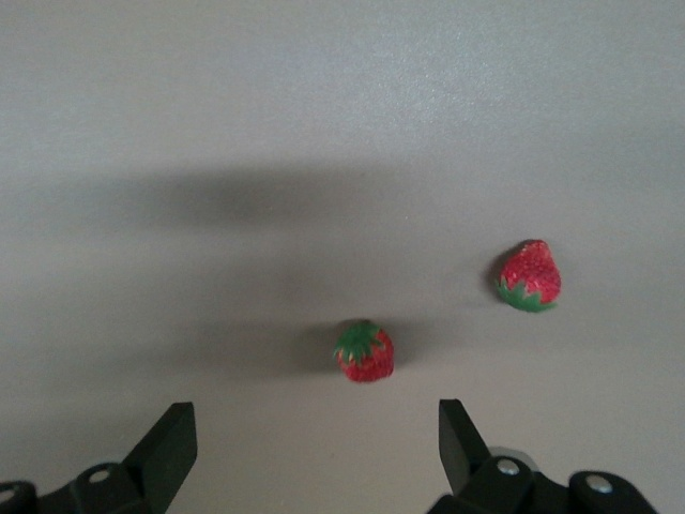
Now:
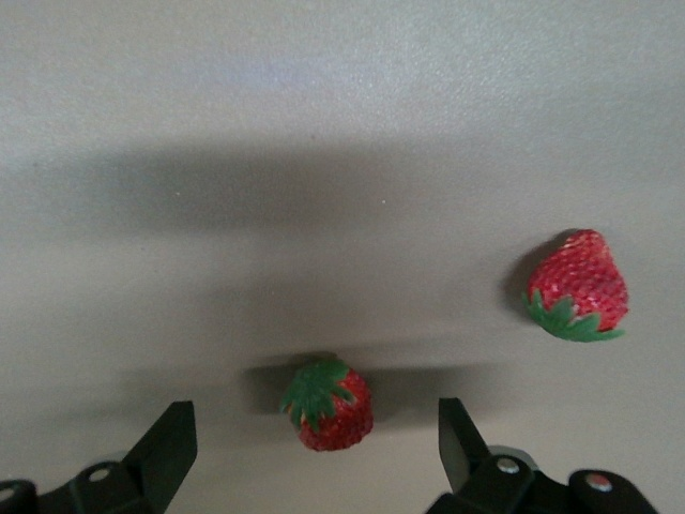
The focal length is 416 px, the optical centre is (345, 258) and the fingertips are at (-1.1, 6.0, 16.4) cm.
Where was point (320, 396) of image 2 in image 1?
[362, 344]
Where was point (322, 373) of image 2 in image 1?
[363, 329]
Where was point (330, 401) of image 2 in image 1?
[369, 347]
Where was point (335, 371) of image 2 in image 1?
[371, 329]
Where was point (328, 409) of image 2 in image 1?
[368, 352]
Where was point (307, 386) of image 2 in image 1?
[353, 337]
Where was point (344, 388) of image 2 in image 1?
[377, 339]
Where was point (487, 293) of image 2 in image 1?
[472, 280]
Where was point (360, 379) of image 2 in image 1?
[386, 336]
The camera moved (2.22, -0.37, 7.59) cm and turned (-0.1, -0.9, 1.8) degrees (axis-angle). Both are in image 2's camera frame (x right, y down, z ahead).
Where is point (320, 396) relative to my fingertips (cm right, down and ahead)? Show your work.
Match in image 1: (362, 344)
Lens distortion: small
With the camera's turn undone = (362, 344) rotated by (0.1, 0.9, -1.8) degrees = (371, 343)
Disparity in y = 343 - 396 = -53 px
Pixels from centre = 343 - 258 = 85 px
Depth = (focal length * move down - pixels from centre * move ahead) / disparity = (416 * (-0.37) - 85 * 7.59) / (-53) = (-153.92 - 645.15) / (-53) = -799.07 / (-53) = 15.1 cm
Right of the camera = (x - centre x) * depth / focal length = (320 - 345) * 15.1 / 416 = -0.9 cm
Down from the camera = (y - centre y) * depth / focal length = (396 - 258) * 15.1 / 416 = 5.0 cm
From the fingertips = (right, down, depth) - fingertips = (-0.9, 5.0, 15.1) - (-1.1, 6.0, 16.4) = (0.2, -1.0, -1.3) cm
Is that point where the fingertips would close? maybe
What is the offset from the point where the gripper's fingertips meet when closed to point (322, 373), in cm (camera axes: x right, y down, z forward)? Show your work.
Match in image 1: (363, 329)
Lens distortion: small
With the camera's turn undone = (363, 329) rotated by (0.1, 0.9, -1.8) degrees = (372, 328)
Disparity in x = 372 - 322 = 50 px
Pixels from centre = 372 - 345 = 27 px
Depth = (focal length * move right - pixels from centre * move ahead) / disparity = (416 * 2.22 - 27 * 7.59) / 50 = (923.52 - 204.93) / 50 = 718.59 / 50 = 14.4 cm
Right of the camera = (x - centre x) * depth / focal length = (322 - 345) * 14.4 / 416 = -0.8 cm
Down from the camera = (y - centre y) * depth / focal length = (373 - 258) * 14.4 / 416 = 4.0 cm
From the fingertips = (right, down, depth) - fingertips = (-0.8, 4.0, 14.4) - (-1.1, 6.0, 16.4) = (0.3, -2.0, -2.0) cm
Is that point where the fingertips would close? no
